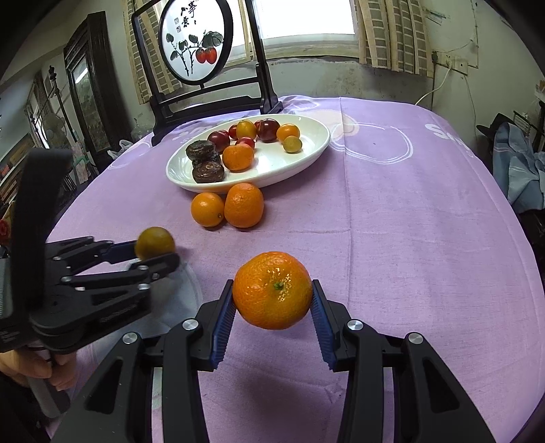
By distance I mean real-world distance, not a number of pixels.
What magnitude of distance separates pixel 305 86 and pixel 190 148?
90.8 centimetres

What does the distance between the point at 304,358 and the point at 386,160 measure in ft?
0.862

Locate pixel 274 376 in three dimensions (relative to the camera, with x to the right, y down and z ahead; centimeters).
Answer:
(0.0, 9.8, 11.8)

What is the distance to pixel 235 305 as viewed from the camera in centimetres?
10.4

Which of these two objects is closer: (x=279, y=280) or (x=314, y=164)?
(x=279, y=280)

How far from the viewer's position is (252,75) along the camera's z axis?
0.875 meters

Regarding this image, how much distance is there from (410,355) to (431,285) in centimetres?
11.2

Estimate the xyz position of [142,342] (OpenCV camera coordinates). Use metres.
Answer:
(-0.052, 0.044, 0.063)

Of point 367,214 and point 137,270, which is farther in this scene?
point 367,214

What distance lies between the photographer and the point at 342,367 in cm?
6.3

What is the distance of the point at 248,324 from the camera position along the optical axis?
0.148 metres

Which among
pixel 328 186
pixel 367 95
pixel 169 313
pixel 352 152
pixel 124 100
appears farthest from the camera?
pixel 124 100

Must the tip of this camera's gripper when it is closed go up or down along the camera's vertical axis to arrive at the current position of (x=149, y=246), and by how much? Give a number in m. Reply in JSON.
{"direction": "up", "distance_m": 0.024}

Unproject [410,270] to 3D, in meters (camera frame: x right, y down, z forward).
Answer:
(0.115, 0.032, 0.147)

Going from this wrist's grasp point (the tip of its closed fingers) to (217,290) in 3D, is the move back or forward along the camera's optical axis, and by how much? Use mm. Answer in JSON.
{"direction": "forward", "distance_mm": 42}

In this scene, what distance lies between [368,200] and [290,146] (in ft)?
0.465

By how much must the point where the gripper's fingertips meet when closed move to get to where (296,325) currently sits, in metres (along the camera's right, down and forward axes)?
(0.015, 0.032, 0.013)

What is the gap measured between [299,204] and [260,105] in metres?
0.301

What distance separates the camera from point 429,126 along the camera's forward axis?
306 millimetres

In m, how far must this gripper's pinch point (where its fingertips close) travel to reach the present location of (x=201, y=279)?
0.085

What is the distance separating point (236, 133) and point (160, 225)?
0.222 meters

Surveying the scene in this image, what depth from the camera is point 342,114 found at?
0.370 m

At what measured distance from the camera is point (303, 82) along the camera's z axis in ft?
2.805

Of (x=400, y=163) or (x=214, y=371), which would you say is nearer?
(x=214, y=371)

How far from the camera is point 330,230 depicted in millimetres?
196

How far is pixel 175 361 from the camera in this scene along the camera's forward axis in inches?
2.14

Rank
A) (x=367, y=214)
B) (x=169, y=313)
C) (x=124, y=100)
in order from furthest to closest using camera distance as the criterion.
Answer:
(x=124, y=100) → (x=367, y=214) → (x=169, y=313)
